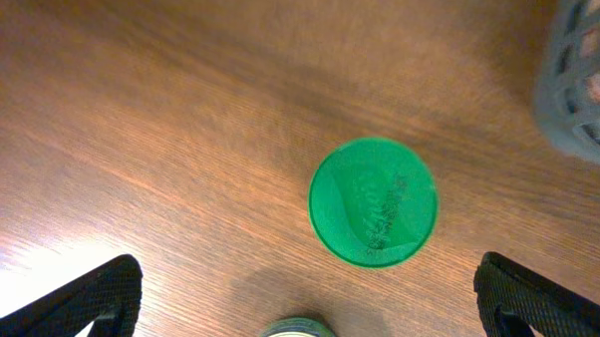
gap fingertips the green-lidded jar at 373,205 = 7cm
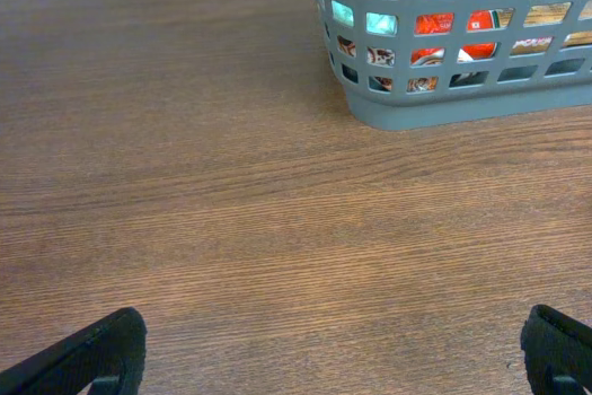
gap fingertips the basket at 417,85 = 20cm
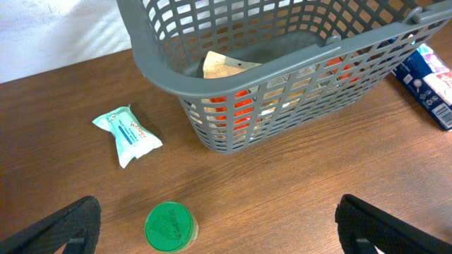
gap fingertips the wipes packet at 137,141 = 39cm
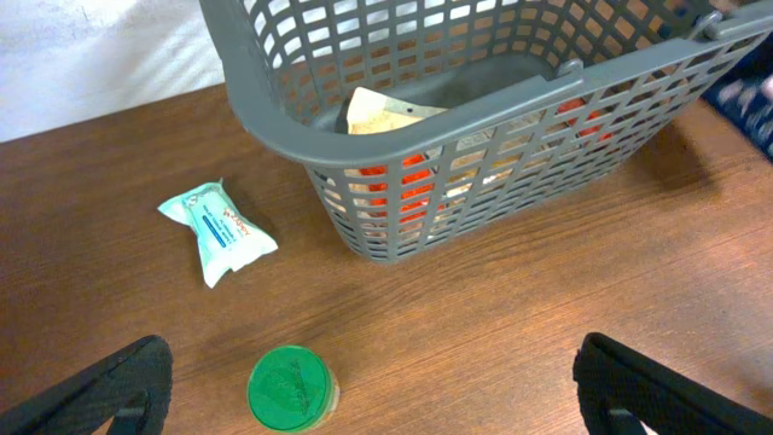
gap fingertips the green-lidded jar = 26cm
